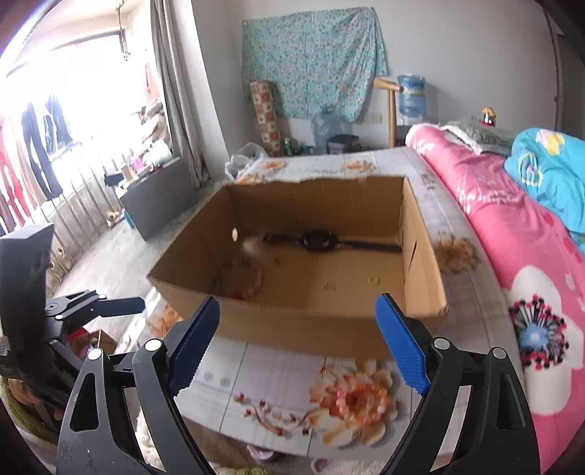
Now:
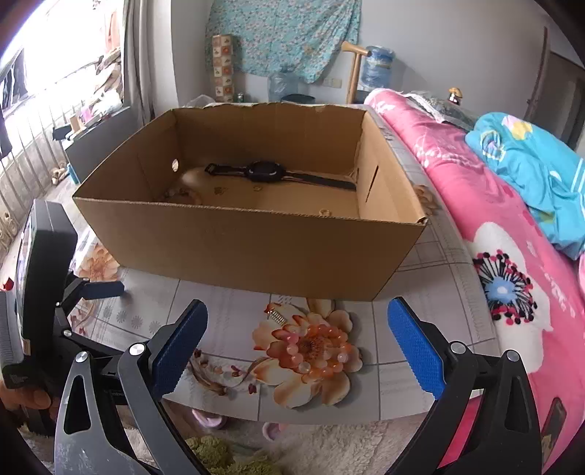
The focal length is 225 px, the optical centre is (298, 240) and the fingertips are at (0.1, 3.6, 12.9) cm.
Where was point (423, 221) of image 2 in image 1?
[445, 310]
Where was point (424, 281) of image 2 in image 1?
[459, 340]
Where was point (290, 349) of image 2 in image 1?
[339, 402]
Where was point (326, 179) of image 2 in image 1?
[375, 245]
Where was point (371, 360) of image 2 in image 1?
[405, 411]
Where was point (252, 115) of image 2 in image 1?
[301, 190]
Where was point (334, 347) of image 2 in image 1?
[375, 400]
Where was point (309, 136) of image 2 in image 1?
[355, 206]
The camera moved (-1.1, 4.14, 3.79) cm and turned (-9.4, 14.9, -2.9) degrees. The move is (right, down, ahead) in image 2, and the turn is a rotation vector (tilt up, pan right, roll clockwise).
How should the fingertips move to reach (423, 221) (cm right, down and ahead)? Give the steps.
Same point in image 1: (445, 310)
Lens distortion: too large to triangulate
Depth ≈ 12.3 cm
Right of the camera ≈ 7.7 cm
Down from the camera ≈ -1.2 cm
Offset = (right, down, depth) − fingertips = (7.7, -1.2, 12.3) − (0.1, 3.6, 12.9) = (7.6, -4.8, -0.6) cm
Between the fingers? no
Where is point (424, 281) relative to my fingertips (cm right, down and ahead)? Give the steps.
Same point in image 1: (459, 340)
Lens distortion: too large to triangulate
Depth ≈ 20.7 cm
Right of the camera ≈ 13.2 cm
Down from the camera ≈ 4.3 cm
Offset = (right, down, depth) − fingertips = (13.2, 4.3, 20.7) − (0.1, 3.6, 12.9) = (13.1, 0.7, 7.8) cm
Between the fingers? no
